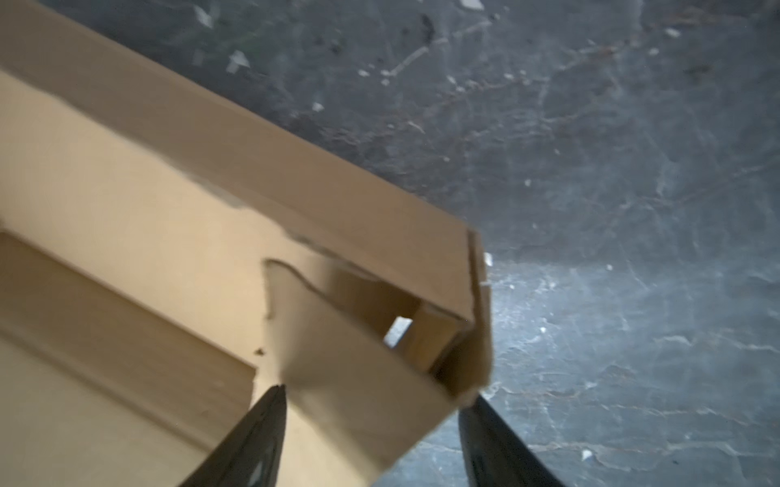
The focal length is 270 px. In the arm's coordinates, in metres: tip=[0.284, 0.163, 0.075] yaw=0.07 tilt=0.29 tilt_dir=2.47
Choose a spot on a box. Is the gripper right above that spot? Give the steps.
Box: at (174, 315)
Going straight down, the gripper lands at: (395, 305)
Gap right in the picture ≈ -0.149 m
Gap up in the picture ≈ -0.019 m
Picture right, in the arm's axes = (cos(yaw), sin(yaw)) = (cos(0.07), sin(0.07)) = (0.998, 0.070)
Picture up, in the arm's axes = (-sin(yaw), cos(yaw)) = (-0.070, 0.998)
Move = gap right · picture right + gap up · picture up = -0.149 · (0.998, 0.070) + (-0.019) · (-0.070, 0.998) = (-0.147, -0.029) m
New position = tip + move = (0.284, 0.163) + (-0.147, -0.029) = (0.137, 0.134) m
Length of the move = √((-0.147)² + (-0.029)²) = 0.150 m
Lined up (within 0.02 m)? 0.150 ≥ 0.02, so no
